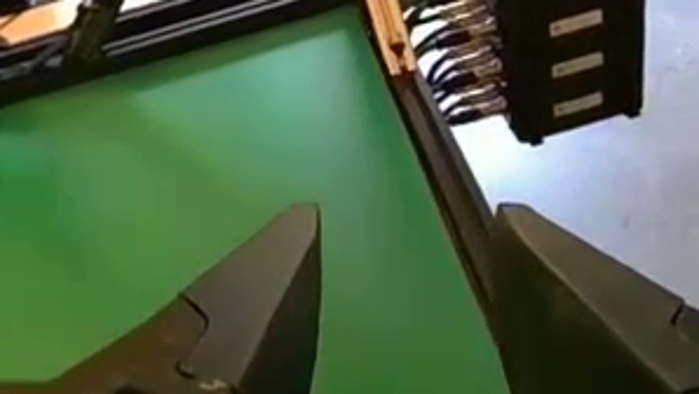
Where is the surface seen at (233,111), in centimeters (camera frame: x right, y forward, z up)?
(-8.0, 51.8, 5.9)

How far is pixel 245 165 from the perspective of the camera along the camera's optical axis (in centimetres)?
47.1

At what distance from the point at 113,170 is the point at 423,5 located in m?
0.280

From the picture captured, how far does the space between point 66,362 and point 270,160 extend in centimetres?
16.3

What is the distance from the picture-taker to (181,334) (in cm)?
7.0

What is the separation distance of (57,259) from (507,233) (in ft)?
1.298

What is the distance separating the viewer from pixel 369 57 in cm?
53.3

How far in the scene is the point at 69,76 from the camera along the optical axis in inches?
23.03

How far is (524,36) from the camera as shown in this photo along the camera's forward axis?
2.065 ft

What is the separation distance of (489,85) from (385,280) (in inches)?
13.35

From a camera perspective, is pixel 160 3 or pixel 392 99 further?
pixel 160 3

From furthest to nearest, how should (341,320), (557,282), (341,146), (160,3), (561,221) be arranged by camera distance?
(561,221)
(160,3)
(341,146)
(341,320)
(557,282)

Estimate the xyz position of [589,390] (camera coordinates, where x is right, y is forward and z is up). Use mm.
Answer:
(23, 75, -18)

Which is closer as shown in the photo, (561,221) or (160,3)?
(160,3)

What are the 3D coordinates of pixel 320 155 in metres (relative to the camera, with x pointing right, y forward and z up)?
(-0.018, 0.464, 0.026)

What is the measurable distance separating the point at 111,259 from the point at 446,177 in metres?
0.195

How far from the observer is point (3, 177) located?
0.516 m

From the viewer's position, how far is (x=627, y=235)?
1452 millimetres

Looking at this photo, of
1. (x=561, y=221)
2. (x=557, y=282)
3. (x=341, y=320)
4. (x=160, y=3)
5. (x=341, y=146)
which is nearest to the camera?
(x=557, y=282)

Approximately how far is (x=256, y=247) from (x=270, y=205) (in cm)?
35.0

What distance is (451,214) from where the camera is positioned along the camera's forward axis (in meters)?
0.406

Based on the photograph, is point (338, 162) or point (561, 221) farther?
point (561, 221)

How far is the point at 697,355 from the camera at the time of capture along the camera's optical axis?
6.8cm
